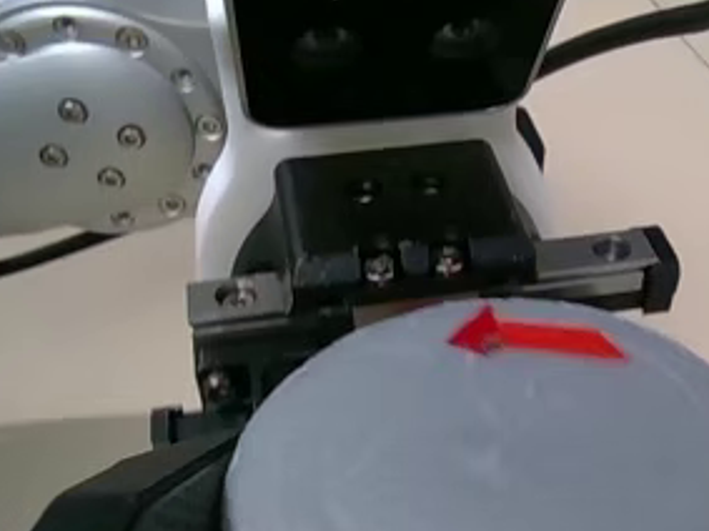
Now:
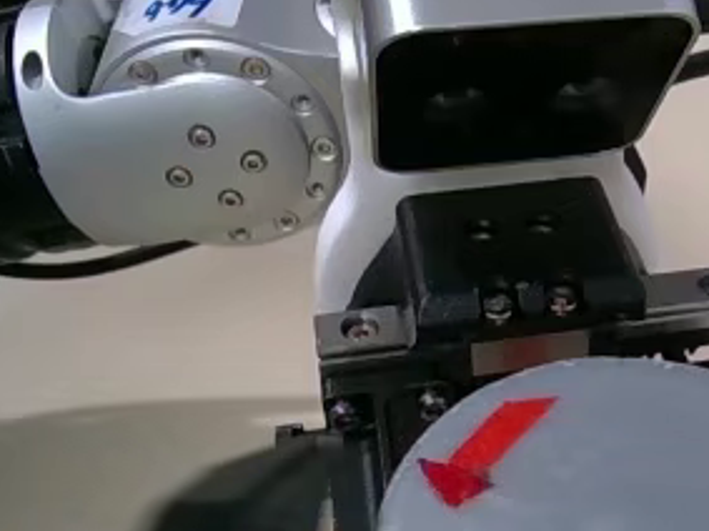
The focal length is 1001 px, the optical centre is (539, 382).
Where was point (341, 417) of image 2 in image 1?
[216, 389]
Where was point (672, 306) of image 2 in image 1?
[565, 271]
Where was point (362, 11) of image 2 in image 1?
out of view
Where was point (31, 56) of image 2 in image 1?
out of view
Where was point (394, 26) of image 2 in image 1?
out of view
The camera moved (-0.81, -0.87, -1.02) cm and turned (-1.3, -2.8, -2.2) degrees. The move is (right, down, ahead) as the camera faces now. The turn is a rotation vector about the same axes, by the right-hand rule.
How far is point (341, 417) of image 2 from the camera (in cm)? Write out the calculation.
Match in image 1: (216, 389)
Lens distortion: small
Without the rotation = (216, 389) rotated by (1.3, 2.8, 2.2) degrees = (270, 355)
Disparity in x = 270 - 341 = -71 px
Pixels from centre = 270 - 539 = -269 px
Depth = (focal length * move right - pixels from centre * move ahead) / disparity = (1001 * (-0.81) - (-269) * (-1.02)) / (-71) = (-810.81 - 274.38) / (-71) = -1085.19 / (-71) = 15.3 cm
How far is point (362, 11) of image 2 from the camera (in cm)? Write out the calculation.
Match in image 1: out of view, so can't triangulate
Estimated depth: about 12.8 cm
